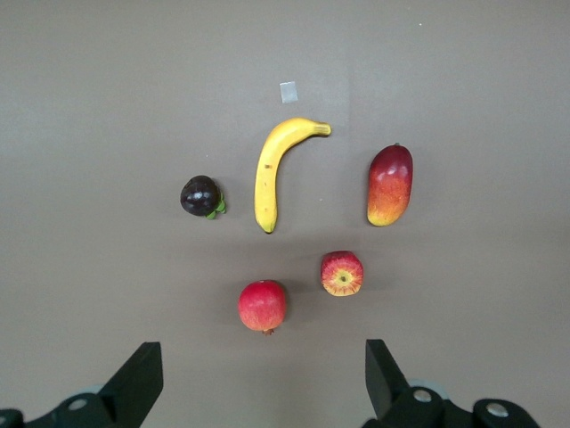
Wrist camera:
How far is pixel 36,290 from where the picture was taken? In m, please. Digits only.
0.613
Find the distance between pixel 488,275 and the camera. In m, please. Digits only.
0.556
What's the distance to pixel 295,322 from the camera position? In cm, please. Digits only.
59.2
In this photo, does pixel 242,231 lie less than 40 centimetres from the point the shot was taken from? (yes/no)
No
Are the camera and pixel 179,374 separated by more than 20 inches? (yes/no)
Yes
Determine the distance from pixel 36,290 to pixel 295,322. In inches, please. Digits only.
18.3
